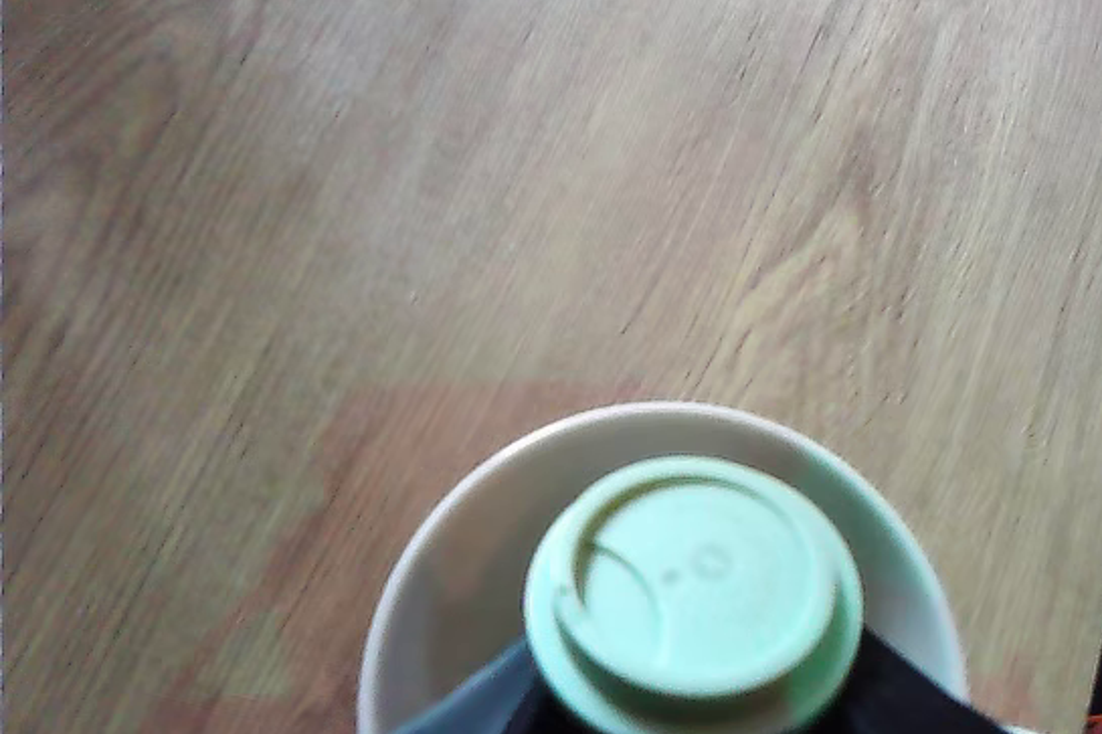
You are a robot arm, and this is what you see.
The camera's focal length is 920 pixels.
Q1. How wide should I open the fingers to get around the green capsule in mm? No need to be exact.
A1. 33 millimetres.

